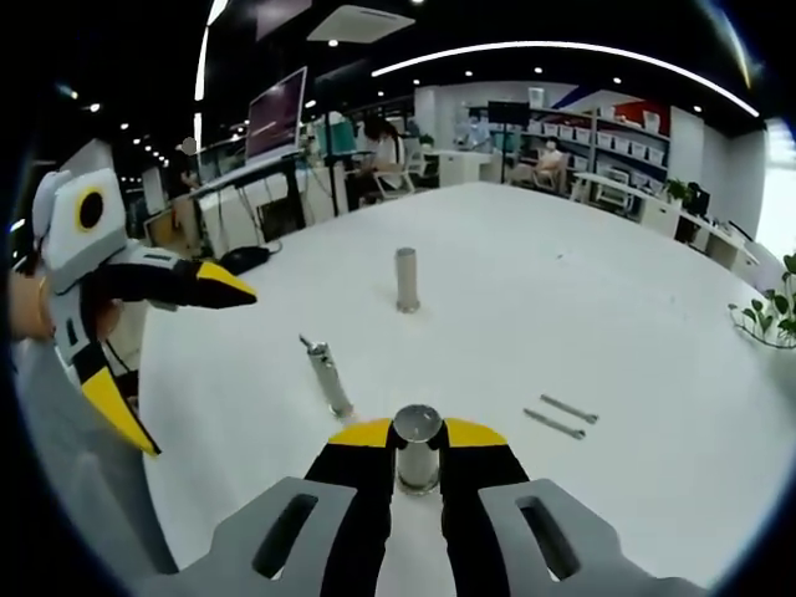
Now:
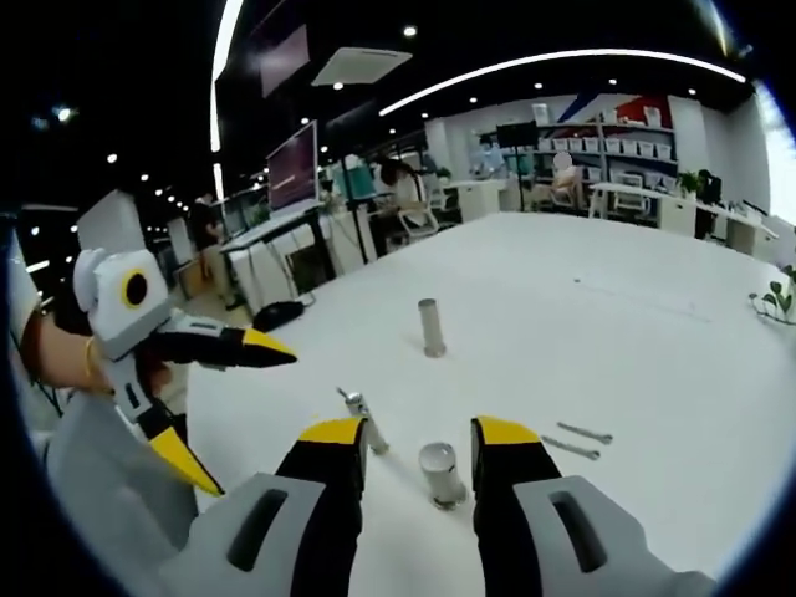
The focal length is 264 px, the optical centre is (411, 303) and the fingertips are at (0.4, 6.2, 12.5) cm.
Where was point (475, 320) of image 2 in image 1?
[452, 279]
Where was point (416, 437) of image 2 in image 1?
[386, 397]
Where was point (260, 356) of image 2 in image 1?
[216, 294]
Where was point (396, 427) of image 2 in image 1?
[361, 384]
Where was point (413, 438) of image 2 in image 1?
[383, 398]
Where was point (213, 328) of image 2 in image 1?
[167, 260]
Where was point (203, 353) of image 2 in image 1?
[155, 290]
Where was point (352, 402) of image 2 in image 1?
[315, 353]
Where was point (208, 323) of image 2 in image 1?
[163, 255]
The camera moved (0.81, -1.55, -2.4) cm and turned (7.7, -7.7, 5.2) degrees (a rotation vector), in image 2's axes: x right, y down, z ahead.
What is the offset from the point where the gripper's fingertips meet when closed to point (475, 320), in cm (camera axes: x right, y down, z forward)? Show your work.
Same point in image 1: (452, 279)
Lens distortion: too large to triangulate
Depth: about 34.5 cm
Right of the camera: about 8.6 cm
Down from the camera: about 2.2 cm
From the fingertips = (right, down, depth) - fingertips = (8.6, 2.2, 34.5) - (0.4, 6.2, 12.5) = (8.2, -4.0, 22.0) cm
Is that point where the fingertips would close? no
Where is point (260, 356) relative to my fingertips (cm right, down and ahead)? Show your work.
Same point in image 1: (216, 294)
Lens distortion: too large to triangulate
Depth: about 18.1 cm
Right of the camera: about -11.9 cm
Down from the camera: about 4.1 cm
From the fingertips = (right, down, depth) - fingertips = (-11.9, 4.1, 18.1) - (0.4, 6.2, 12.5) = (-12.3, -2.1, 5.6) cm
Is that point where the fingertips would close? no
